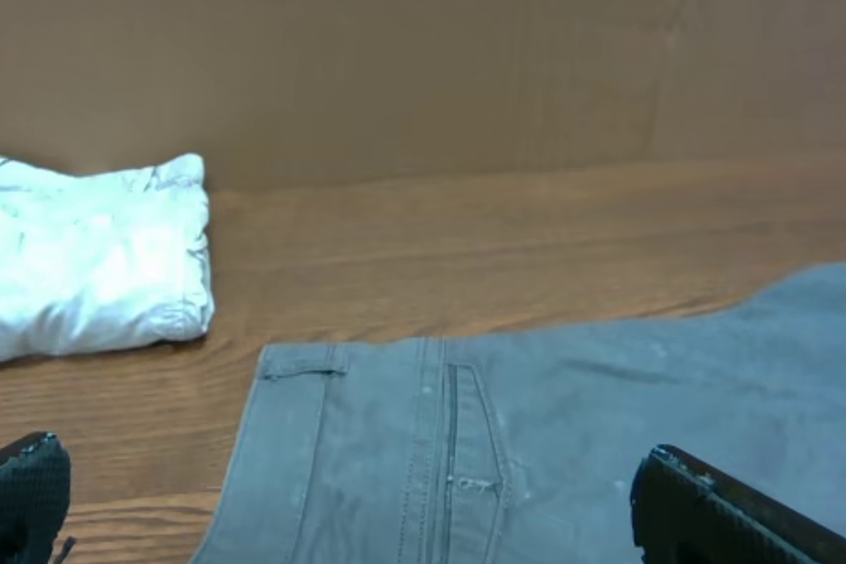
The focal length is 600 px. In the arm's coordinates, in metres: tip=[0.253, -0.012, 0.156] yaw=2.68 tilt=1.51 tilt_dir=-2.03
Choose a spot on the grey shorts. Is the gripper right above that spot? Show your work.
Grey shorts: pixel (437, 456)
Spot straight below the gripper: below the picture
Error right in the picture ≈ 0.038 m
Error up in the picture ≈ 0.152 m
Picture right, in the arm's axes = (cos(yaw), sin(yaw)) = (cos(2.68), sin(2.68)) = (-0.895, 0.445)
Picture up, in the arm's axes = (-sin(yaw), cos(yaw)) = (-0.445, -0.895)
Move = error right × picture right + error up × picture up = 0.038 × (-0.895, 0.445) + 0.152 × (-0.445, -0.895) = (-0.102, -0.119) m
Target = tip + move = (0.253, -0.012) + (-0.102, -0.119) = (0.151, -0.131) m
Length of the move = √((-0.102)² + (-0.119)²) = 0.157 m
Lined up (within 0.02 m)? 0.157 ≥ 0.02, so no
